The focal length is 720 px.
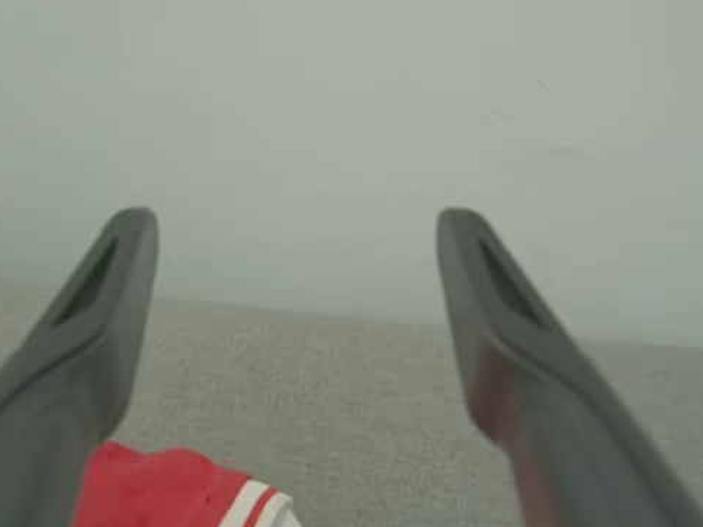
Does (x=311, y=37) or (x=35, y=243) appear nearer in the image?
(x=311, y=37)

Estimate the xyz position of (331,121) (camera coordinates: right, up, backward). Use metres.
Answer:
(-0.015, 0.109, -0.530)

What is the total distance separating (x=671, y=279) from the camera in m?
0.58

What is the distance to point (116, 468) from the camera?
236 millimetres

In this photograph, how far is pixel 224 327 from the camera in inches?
16.08

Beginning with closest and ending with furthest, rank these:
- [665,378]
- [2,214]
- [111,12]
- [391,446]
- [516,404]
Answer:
[516,404]
[391,446]
[665,378]
[111,12]
[2,214]

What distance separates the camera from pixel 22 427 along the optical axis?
2.83 inches

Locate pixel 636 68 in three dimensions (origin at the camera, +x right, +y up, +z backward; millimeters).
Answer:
(202, 139, -506)

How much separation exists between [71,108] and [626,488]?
1.778ft

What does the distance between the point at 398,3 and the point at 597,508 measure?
1.545ft

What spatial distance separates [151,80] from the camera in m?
0.52

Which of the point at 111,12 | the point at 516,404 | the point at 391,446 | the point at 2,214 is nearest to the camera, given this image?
the point at 516,404

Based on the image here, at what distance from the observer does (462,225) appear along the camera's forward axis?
0.10m

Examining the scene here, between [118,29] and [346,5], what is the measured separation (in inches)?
6.77

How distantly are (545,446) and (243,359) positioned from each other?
312 mm

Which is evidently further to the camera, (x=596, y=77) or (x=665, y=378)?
(x=596, y=77)

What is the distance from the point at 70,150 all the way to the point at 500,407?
53.2 centimetres

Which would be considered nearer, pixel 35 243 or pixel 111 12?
pixel 111 12

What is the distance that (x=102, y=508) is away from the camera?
217 millimetres

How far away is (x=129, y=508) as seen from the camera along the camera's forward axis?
8.67 inches

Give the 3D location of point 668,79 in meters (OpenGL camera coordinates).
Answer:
(0.225, 0.132, -0.509)

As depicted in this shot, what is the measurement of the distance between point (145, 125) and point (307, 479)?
13.32 inches

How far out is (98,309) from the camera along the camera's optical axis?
3.39 inches
